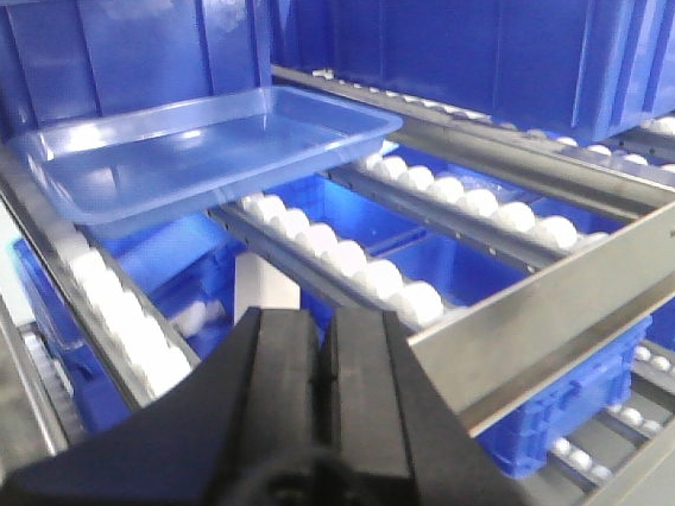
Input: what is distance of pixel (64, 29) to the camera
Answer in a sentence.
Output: Pixel (64, 29) sits 22.8 inches from the camera.
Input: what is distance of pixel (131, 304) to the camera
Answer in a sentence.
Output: Pixel (131, 304) sits 14.8 inches from the camera.
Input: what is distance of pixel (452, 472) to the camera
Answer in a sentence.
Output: Pixel (452, 472) sits 2.8 inches from the camera.
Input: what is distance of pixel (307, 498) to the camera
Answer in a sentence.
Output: Pixel (307, 498) sits 2.8 inches from the camera.
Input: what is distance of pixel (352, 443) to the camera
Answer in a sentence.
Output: Pixel (352, 443) sits 3.1 inches from the camera.
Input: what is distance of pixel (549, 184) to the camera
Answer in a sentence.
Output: Pixel (549, 184) sits 21.1 inches from the camera.
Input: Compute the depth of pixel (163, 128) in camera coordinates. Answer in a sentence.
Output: Pixel (163, 128) is at a depth of 26.2 inches.
